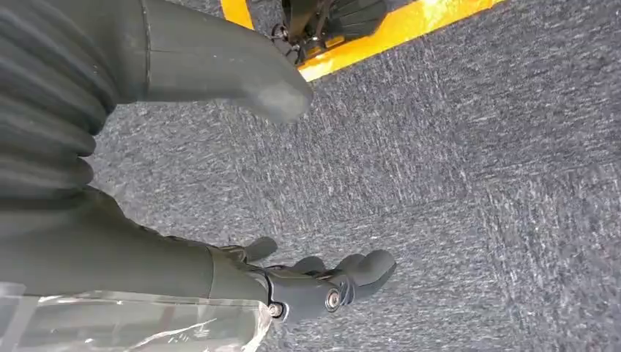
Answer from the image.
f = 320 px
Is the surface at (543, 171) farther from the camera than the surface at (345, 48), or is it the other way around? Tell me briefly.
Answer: The surface at (345, 48), I'd say.
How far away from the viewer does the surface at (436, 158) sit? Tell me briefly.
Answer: About 0.601 m from the camera.
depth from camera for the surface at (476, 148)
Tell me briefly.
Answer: Approximately 0.573 m.
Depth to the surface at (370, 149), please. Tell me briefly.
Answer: 0.645 m.
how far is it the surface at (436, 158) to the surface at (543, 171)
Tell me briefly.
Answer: Just about 0.175 m.
